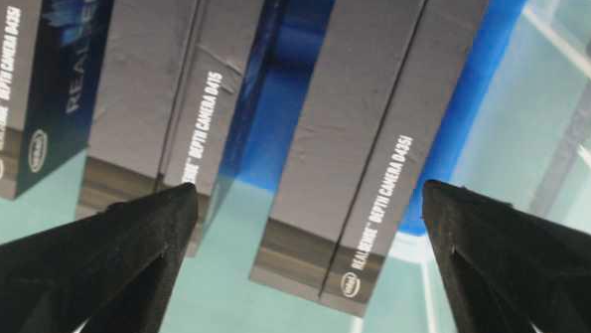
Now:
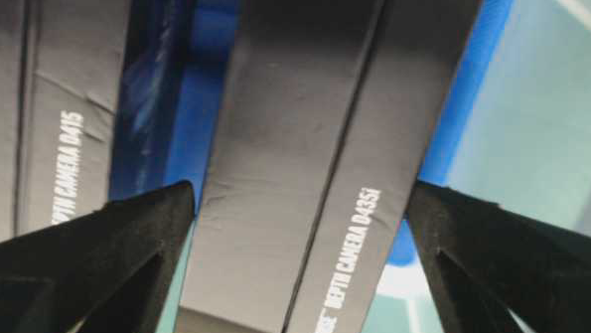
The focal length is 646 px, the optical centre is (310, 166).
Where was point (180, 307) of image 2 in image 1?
[270, 219]
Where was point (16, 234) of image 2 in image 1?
[164, 156]
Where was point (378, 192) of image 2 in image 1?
[411, 139]
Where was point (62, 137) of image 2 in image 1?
[206, 89]
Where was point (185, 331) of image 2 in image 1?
[271, 237]
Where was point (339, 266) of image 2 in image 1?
[381, 191]
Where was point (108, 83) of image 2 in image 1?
[242, 55]
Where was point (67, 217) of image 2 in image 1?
[200, 145]
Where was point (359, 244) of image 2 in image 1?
[396, 175]
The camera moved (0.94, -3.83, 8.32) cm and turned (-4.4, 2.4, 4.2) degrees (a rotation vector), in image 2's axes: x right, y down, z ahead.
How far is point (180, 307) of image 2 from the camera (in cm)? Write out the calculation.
Match in image 1: (270, 219)
Lens distortion: small
Without the rotation = (270, 219) rotated by (4.4, -2.4, -4.2) degrees = (245, 173)
Disparity in y = 173 - 307 = -134 px
Pixels from centre = 173 - 166 = 7 px
Depth = (focal length * move down - pixels from centre * move ahead) / disparity = (646 * (-3.83) - 7 * 8.32) / (-134) = (-2474.18 - 58.24) / (-134) = -2532.42 / (-134) = 18.9 cm
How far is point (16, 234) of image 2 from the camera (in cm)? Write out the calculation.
Match in image 1: (164, 156)
Lens distortion: small
Without the rotation = (164, 156) rotated by (4.4, -2.4, -4.2) degrees = (133, 118)
Disparity in x = 133 - 16 = 117 px
Pixels from centre = 133 - 310 = -177 px
Depth = (focal length * move right - pixels from centre * move ahead) / disparity = (646 * 0.94 - (-177) * 8.32) / 117 = (607.24 - (-1472.64)) / 117 = 2079.88 / 117 = 17.8 cm
